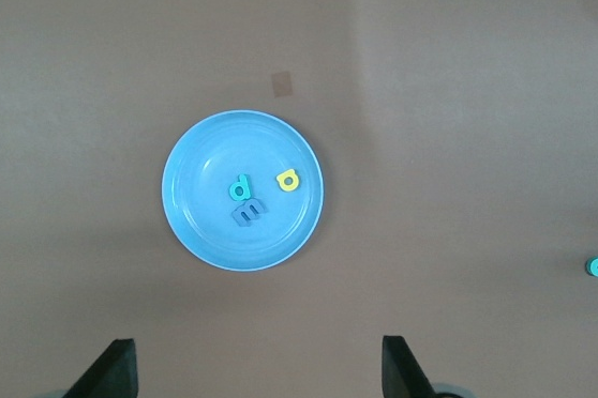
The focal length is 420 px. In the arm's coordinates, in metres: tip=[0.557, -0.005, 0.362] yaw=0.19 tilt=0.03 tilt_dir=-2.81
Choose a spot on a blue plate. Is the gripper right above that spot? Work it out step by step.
Blue plate: pixel (242, 175)
Going straight down, the gripper lands at: (289, 211)
Error right in the picture: about -0.058 m
Error up in the picture: about 0.046 m
Picture right, in the arm's axes = (cos(yaw), sin(yaw)) = (cos(0.19), sin(0.19)) = (0.982, 0.189)
Picture up, in the arm's axes = (-sin(yaw), cos(yaw)) = (-0.189, 0.982)
Move = error right * picture right + error up * picture up = -0.058 * (0.982, 0.189) + 0.046 * (-0.189, 0.982) = (-0.066, 0.034) m
Target = tip + move = (0.557, -0.005) + (-0.066, 0.034) = (0.491, 0.029) m
Distance to move = sqrt((-0.066)^2 + 0.034^2) = 0.074 m
Lined up (within 0.02 m)? 0.074 >= 0.02, so no
